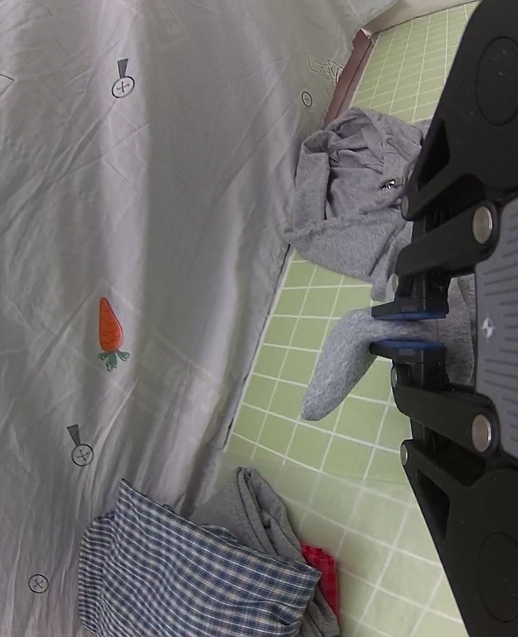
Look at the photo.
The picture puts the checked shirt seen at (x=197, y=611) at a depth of 19.4 cm.
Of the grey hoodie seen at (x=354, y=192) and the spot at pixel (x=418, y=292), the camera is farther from the grey hoodie seen at (x=354, y=192).
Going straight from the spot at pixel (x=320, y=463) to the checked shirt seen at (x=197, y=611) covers 17.6 cm.
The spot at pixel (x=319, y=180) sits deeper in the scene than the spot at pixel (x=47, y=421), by 13.4 cm.
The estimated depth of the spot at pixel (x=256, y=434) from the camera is 38.2 cm.
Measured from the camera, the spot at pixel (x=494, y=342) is 5.4 cm away.
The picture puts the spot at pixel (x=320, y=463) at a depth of 30.6 cm.
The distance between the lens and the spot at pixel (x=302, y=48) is 46.9 cm.
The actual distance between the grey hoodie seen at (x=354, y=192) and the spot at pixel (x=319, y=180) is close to 5.3 cm.
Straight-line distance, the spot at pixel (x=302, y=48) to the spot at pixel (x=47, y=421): 65.1 cm.
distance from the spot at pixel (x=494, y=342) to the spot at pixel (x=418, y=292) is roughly 4.6 cm
